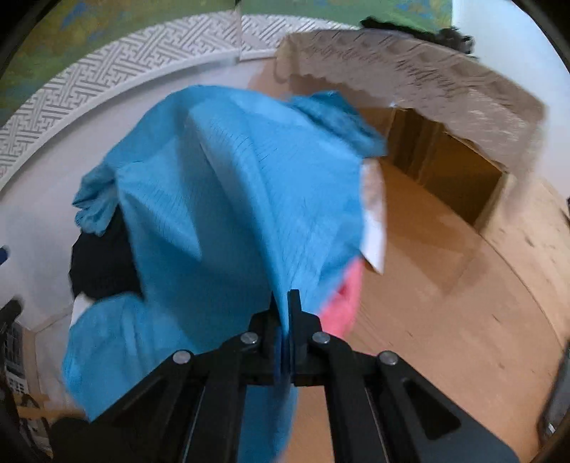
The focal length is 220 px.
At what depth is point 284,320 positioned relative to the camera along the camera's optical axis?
92 millimetres

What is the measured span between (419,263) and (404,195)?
0.152m

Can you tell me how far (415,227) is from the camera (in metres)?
0.300

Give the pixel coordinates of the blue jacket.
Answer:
(221, 199)

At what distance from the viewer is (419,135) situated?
0.568 meters

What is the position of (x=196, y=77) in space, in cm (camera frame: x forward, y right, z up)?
(44.3, -23.5, 43.7)

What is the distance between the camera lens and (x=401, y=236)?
0.950 feet

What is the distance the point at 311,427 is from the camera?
145mm

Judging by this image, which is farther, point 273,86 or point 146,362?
point 273,86

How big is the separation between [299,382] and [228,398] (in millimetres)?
27

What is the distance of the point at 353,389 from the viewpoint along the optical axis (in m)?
0.050

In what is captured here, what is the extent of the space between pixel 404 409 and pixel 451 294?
263 mm

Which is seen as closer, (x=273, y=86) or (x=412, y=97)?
(x=412, y=97)

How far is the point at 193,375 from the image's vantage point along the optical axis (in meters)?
0.062

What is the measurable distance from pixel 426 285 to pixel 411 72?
1.213ft

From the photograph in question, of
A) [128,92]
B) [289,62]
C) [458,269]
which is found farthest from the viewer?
[289,62]

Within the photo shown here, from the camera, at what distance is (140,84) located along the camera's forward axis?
367 mm

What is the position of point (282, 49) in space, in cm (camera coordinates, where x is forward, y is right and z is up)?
(47.6, -0.3, 56.6)
